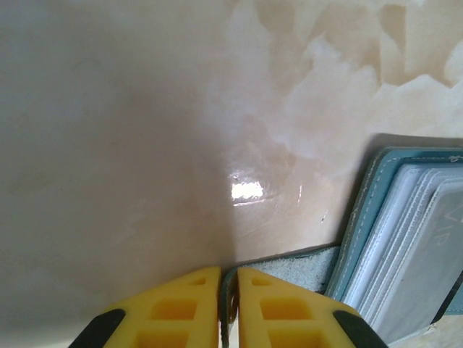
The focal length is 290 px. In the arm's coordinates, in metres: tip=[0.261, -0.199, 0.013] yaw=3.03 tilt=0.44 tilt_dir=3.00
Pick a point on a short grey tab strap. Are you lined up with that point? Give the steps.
Short grey tab strap: at (289, 263)
Spot straight below the gripper: (229, 280)
Offset right in the image ≈ 0.023 m
Offset up in the image ≈ -0.002 m
Image right, in the arm's axes = (cos(yaw), sin(yaw)) = (cos(3.03), sin(3.03)) = (-0.994, 0.111)
Image up, in the arm's axes = (-sin(yaw), cos(yaw)) = (-0.111, -0.994)
Move = offset right × image right + offset up × image up = 0.023 × (-0.994, 0.111) + (-0.002) × (-0.111, -0.994) = (-0.023, 0.005) m
Target = tip + move = (0.261, -0.199) + (-0.023, 0.005) = (0.238, -0.194) m
Distance to move = √((-0.023)² + 0.005²) = 0.024 m
Lined up (within 0.02 m)? 0.024 ≥ 0.02, so no
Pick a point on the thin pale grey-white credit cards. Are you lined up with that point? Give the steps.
Thin pale grey-white credit cards: at (416, 240)
Spot straight below the gripper: (229, 280)
Offset right in the image ≈ 0.079 m
Offset up in the image ≈ -0.002 m
Image right, in the arm's axes = (cos(yaw), sin(yaw)) = (cos(3.03), sin(3.03)) = (-0.994, 0.111)
Image up, in the arm's axes = (-sin(yaw), cos(yaw)) = (-0.111, -0.994)
Move = offset right × image right + offset up × image up = 0.079 × (-0.994, 0.111) + (-0.002) × (-0.111, -0.994) = (-0.078, 0.011) m
Target = tip + move = (0.261, -0.199) + (-0.078, 0.011) = (0.183, -0.188) m
Distance to move = √((-0.078)² + 0.011²) = 0.079 m
Lined up (within 0.02 m)? 0.079 ≥ 0.02, so no
